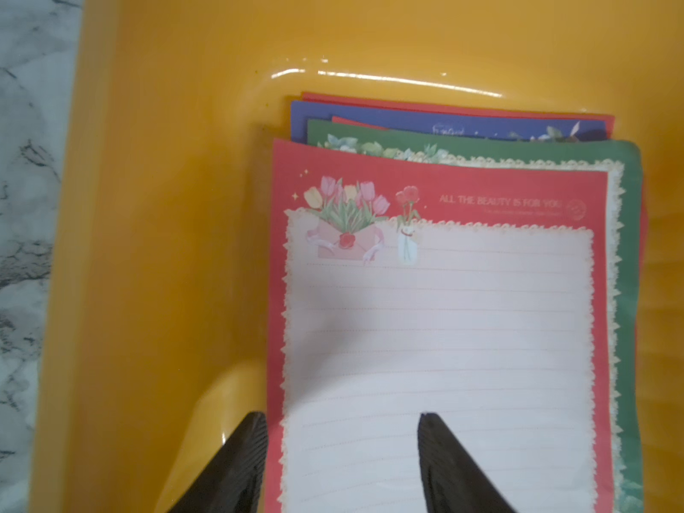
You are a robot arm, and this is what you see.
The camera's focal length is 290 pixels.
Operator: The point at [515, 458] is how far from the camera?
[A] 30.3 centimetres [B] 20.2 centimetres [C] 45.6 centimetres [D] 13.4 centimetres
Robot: D
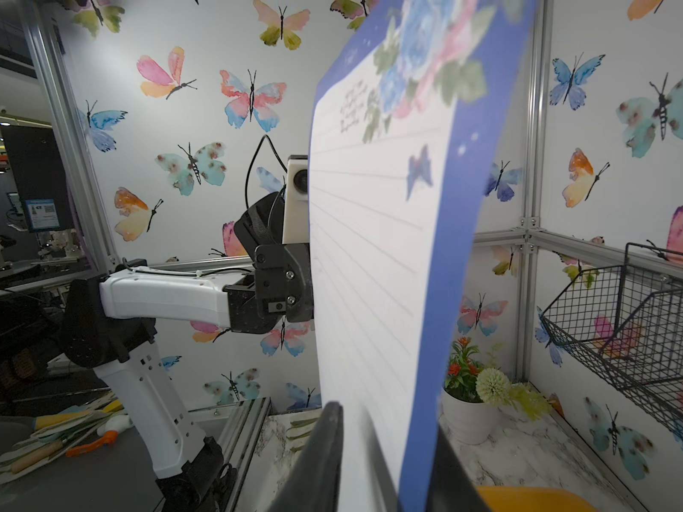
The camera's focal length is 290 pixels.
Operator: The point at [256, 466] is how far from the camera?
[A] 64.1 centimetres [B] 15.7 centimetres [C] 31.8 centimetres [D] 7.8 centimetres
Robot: A
